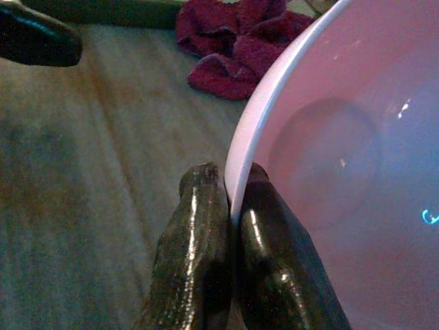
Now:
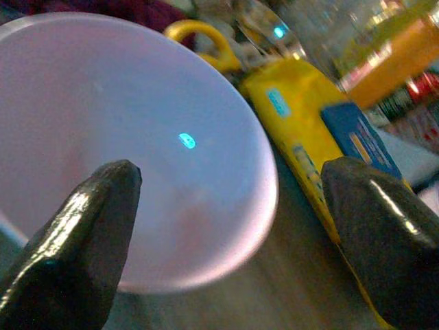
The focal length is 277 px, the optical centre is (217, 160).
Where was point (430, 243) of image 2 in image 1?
on the gripper
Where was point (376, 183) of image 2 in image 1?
on the gripper
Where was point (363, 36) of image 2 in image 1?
out of view
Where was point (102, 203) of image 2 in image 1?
on the gripper
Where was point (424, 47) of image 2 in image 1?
out of view
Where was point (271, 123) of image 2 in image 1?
out of view
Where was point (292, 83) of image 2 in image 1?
out of view
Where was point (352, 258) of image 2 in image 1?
on the gripper
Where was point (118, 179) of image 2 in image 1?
on the gripper
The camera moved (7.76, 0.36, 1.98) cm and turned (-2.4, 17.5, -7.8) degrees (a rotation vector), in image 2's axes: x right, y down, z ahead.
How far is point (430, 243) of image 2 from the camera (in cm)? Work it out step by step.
Same point in image 1: it moves with the camera, so can't triangulate
Depth by eye ~ 5.6 cm
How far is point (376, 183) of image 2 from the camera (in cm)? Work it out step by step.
Same point in image 1: it moves with the camera, so can't triangulate
Depth by eye ~ 7.1 cm
